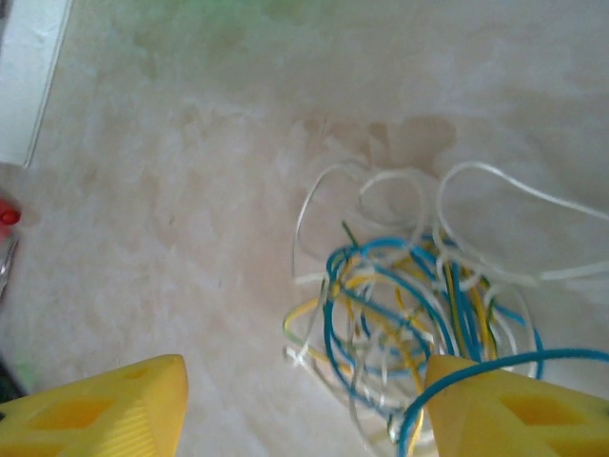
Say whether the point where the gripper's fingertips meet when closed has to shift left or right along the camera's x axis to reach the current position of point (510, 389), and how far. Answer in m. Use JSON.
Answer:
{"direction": "right", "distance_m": 0.039}

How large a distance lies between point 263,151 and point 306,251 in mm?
62

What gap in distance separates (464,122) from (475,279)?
63 mm

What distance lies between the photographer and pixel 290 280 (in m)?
0.19

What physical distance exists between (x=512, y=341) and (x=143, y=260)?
219 millimetres

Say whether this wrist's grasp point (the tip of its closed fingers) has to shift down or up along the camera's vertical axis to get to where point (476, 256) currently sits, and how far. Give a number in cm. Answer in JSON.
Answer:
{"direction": "up", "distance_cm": 2.6}

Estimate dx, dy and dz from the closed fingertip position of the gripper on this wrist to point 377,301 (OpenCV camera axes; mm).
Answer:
(31, -6, 68)

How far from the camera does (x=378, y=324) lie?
6.08 inches

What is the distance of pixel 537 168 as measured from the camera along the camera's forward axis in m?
0.14

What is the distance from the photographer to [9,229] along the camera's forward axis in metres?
0.36

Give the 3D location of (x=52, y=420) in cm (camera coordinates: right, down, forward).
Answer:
(-4.5, 3.3, 6.6)

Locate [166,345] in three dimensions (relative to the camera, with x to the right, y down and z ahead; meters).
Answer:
(-0.086, 0.070, 0.232)

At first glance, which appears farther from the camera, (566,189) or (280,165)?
(280,165)

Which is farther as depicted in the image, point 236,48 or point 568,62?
point 236,48

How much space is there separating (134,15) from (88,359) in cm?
26.3

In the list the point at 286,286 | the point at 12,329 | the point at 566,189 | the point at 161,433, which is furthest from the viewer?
the point at 12,329

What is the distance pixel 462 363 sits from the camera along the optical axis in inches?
3.32

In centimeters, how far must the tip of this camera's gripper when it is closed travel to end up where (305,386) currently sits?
9.3

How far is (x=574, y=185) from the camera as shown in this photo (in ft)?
0.42

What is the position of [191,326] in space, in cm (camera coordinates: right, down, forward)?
(-6.7, 5.6, 22.2)

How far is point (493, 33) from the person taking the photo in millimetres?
148

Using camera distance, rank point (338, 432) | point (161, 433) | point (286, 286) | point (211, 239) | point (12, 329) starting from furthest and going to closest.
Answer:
1. point (12, 329)
2. point (211, 239)
3. point (286, 286)
4. point (338, 432)
5. point (161, 433)

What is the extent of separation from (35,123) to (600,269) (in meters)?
0.43

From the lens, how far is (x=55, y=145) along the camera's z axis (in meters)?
0.33

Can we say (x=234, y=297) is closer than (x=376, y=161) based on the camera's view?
No

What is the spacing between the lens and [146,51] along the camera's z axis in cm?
27.2

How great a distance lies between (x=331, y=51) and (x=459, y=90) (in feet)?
0.23
